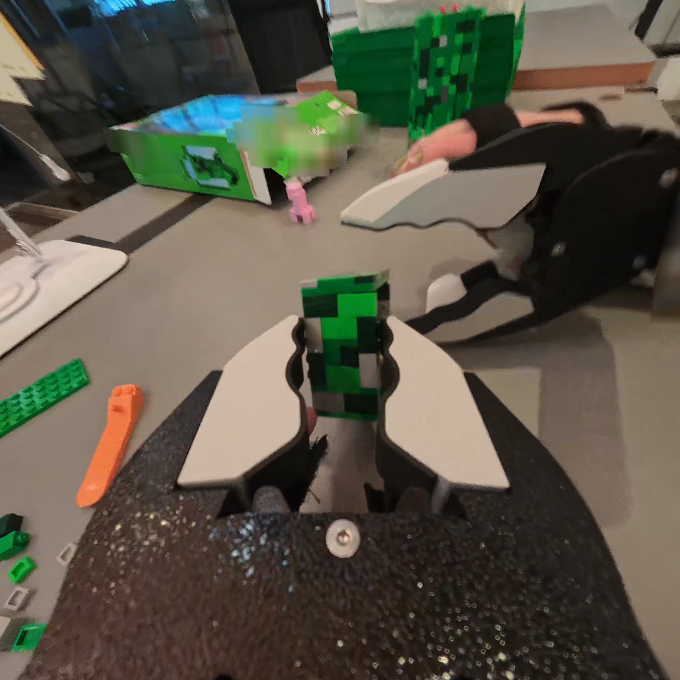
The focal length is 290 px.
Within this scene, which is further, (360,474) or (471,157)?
(360,474)

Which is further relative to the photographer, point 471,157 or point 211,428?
point 471,157

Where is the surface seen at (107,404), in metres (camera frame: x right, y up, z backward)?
(-0.164, -0.046, -0.201)

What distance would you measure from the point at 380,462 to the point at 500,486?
2.8cm

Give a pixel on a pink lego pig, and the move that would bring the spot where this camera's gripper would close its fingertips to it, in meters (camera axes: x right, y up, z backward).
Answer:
(300, 206), offset (-0.046, 0.142, -0.179)

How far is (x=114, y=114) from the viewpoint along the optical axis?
269.5 cm

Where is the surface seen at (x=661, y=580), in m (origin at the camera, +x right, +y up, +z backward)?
(0.131, -0.098, -0.116)

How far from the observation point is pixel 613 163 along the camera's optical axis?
11.7 cm

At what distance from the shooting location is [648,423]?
0.508ft

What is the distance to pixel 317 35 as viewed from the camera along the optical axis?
4.386 ft

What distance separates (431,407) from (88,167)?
11.509ft

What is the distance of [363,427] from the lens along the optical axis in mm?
171

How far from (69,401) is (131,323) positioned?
77 millimetres

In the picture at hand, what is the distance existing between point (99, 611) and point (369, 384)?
0.099 metres

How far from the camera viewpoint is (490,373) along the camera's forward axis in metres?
0.185

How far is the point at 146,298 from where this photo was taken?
27.8 cm

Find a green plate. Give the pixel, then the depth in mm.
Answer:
[40, 394], 208 mm

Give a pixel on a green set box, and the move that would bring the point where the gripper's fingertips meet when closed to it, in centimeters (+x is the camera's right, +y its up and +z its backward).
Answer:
(191, 147), offset (-19.4, 24.1, -22.7)

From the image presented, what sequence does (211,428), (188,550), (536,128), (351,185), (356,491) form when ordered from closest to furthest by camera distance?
1. (188,550)
2. (211,428)
3. (536,128)
4. (356,491)
5. (351,185)

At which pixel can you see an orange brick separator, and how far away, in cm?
[110, 441], 17.6 cm

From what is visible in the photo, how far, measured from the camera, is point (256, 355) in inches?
3.95
